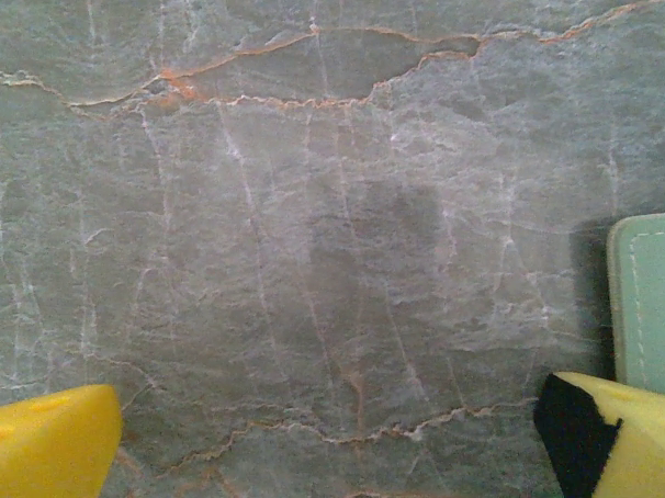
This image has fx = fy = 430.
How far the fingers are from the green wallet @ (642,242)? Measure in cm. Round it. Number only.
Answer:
7
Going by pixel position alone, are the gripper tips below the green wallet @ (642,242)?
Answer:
yes
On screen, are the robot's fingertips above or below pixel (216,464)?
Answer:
above
